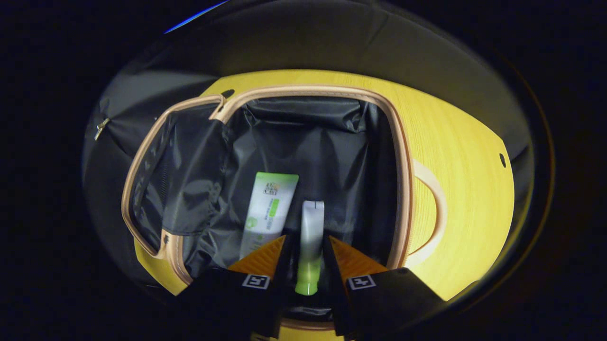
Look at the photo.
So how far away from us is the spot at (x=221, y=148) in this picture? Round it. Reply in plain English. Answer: Measured from the camera, the spot at (x=221, y=148) is 17 centimeters away.
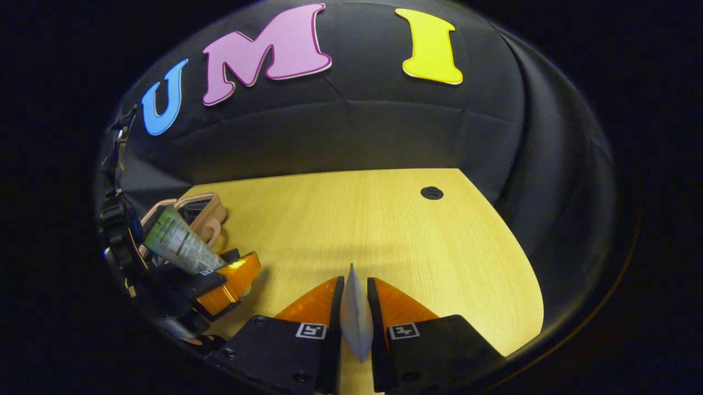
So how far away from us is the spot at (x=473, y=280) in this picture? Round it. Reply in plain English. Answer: Measured from the camera, the spot at (x=473, y=280) is 19 centimeters away.
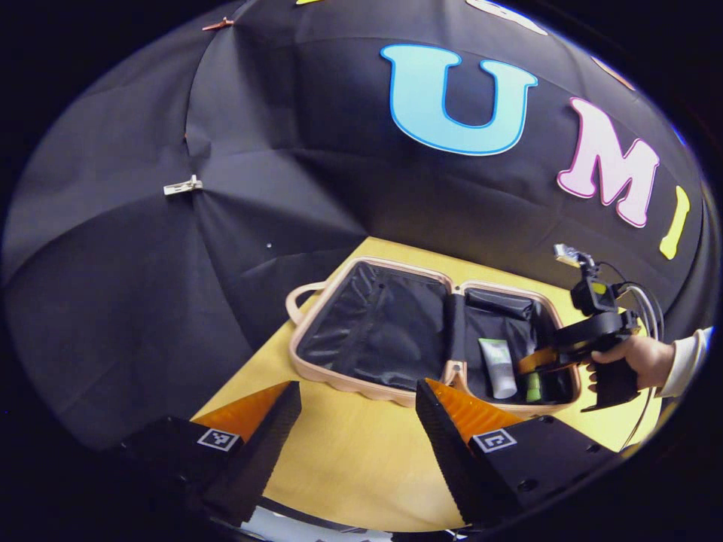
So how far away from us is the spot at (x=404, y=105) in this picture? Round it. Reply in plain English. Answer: Measured from the camera, the spot at (x=404, y=105) is 37 centimeters away.
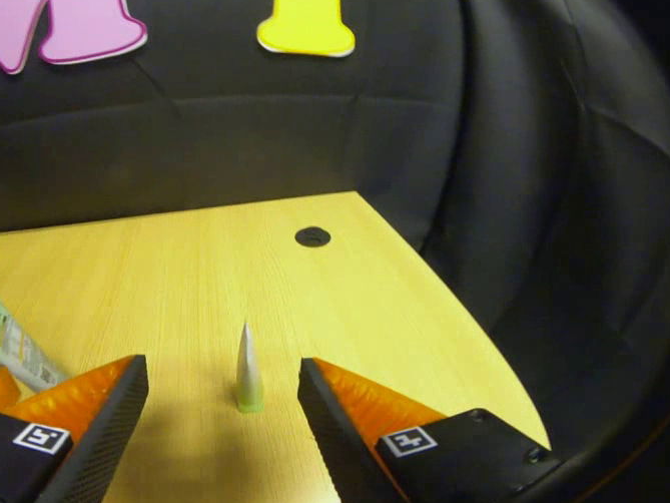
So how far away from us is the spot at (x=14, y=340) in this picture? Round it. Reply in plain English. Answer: Measured from the camera, the spot at (x=14, y=340) is 13 centimeters away.
